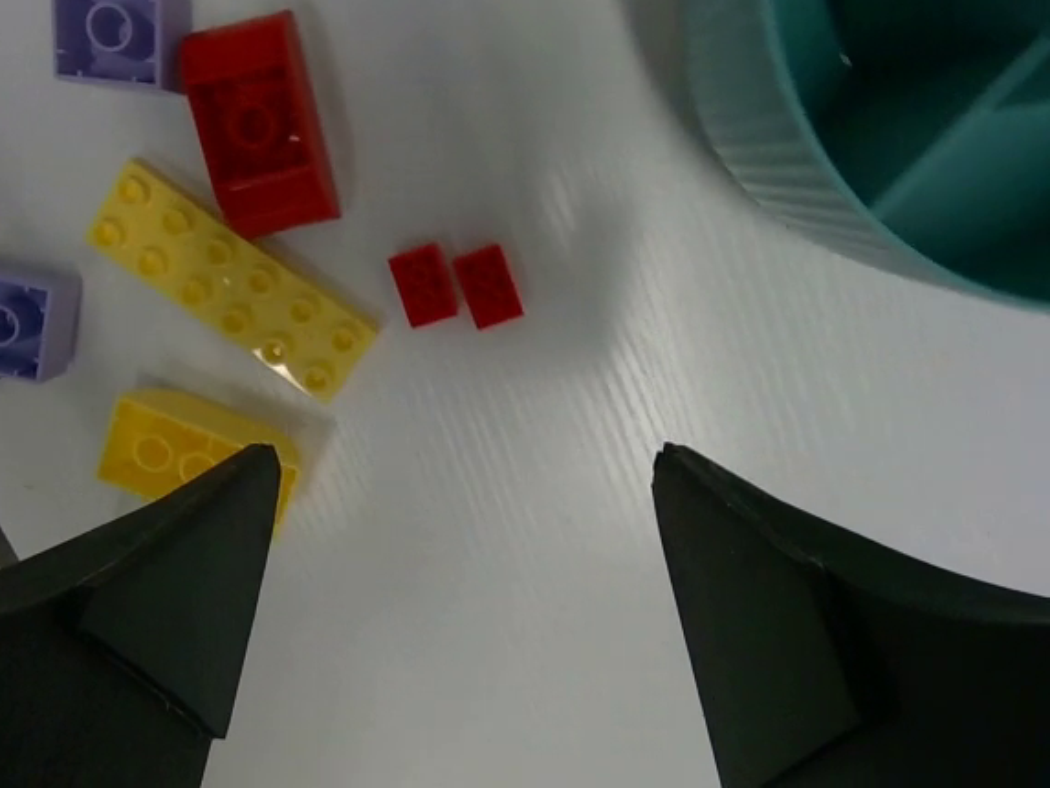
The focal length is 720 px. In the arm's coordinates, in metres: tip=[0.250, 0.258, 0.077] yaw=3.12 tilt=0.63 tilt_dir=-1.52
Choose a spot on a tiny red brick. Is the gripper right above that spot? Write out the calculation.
Tiny red brick: pixel (482, 270)
Spot straight below the gripper: (480, 357)
Offset right in the picture ≈ 0.001 m
Offset up in the picture ≈ 0.029 m
Picture right, in the arm's axes = (cos(yaw), sin(yaw)) = (cos(3.12), sin(3.12)) = (-1.000, 0.022)
Picture up, in the arm's axes = (-sin(yaw), cos(yaw)) = (-0.022, -1.000)
Move = offset right × picture right + offset up × picture up = 0.001 × (-1.000, 0.022) + 0.029 × (-0.022, -1.000) = (-0.002, -0.029) m
Target = tip + move = (0.250, 0.258) + (-0.002, -0.029) = (0.248, 0.229) m
Distance to move = √((-0.002)² + (-0.029)²) = 0.029 m
Lined up (within 0.02 m)? 0.029 ≥ 0.02, so no
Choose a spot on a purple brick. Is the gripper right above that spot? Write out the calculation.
Purple brick: pixel (10, 319)
Spot straight below the gripper: (480, 357)
Offset right in the picture ≈ -0.149 m
Offset up in the picture ≈ 0.014 m
Picture right, in the arm's axes = (cos(yaw), sin(yaw)) = (cos(3.12), sin(3.12)) = (-1.000, 0.022)
Picture up, in the arm's axes = (-sin(yaw), cos(yaw)) = (-0.022, -1.000)
Move = offset right × picture right + offset up × picture up = -0.149 × (-1.000, 0.022) + 0.014 × (-0.022, -1.000) = (0.149, -0.017) m
Target = tip + move = (0.250, 0.258) + (0.149, -0.017) = (0.399, 0.241) m
Distance to move = √(0.149² + (-0.017)²) = 0.150 m
Lined up (within 0.02 m)? 0.150 ≥ 0.02, so no
